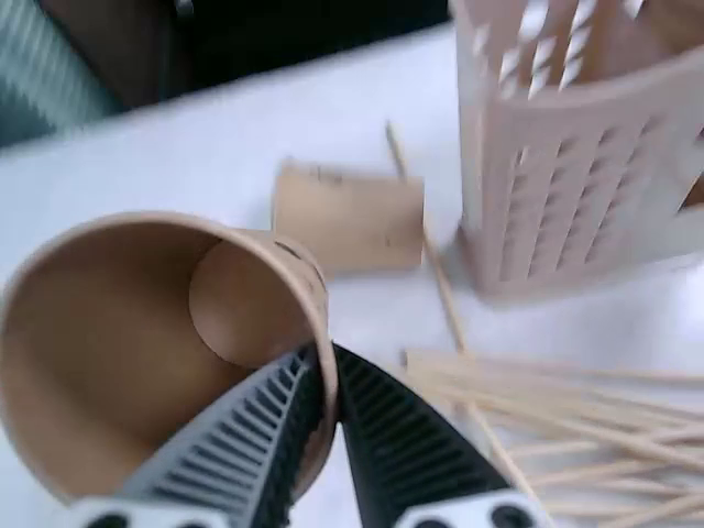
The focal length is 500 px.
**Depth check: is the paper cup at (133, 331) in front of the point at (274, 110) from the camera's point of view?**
Yes

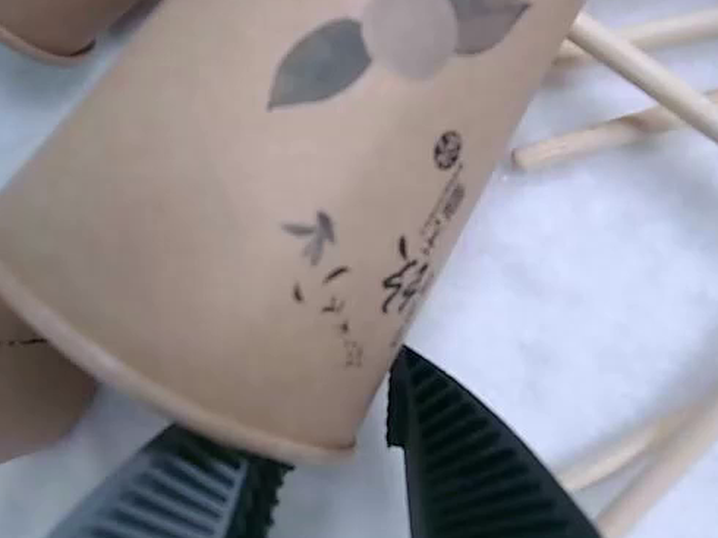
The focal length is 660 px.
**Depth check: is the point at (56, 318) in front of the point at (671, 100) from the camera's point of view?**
Yes

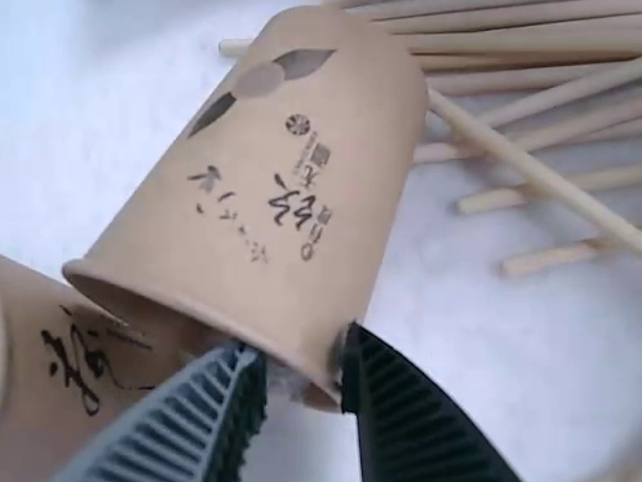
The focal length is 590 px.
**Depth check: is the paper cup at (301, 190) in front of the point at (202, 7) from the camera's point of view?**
Yes

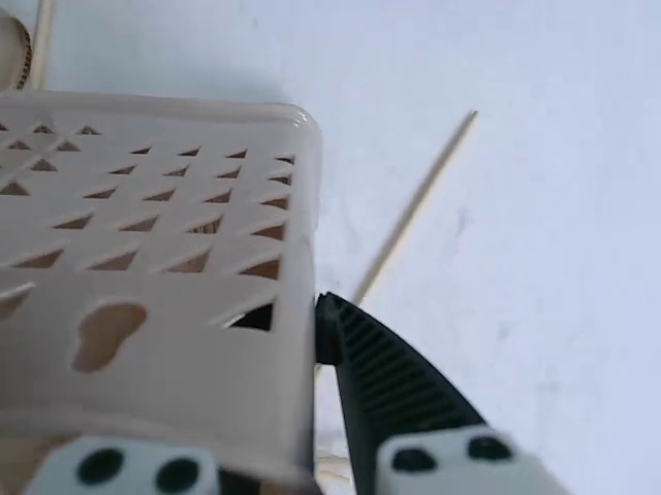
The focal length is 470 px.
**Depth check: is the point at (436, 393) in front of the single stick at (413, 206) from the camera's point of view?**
Yes

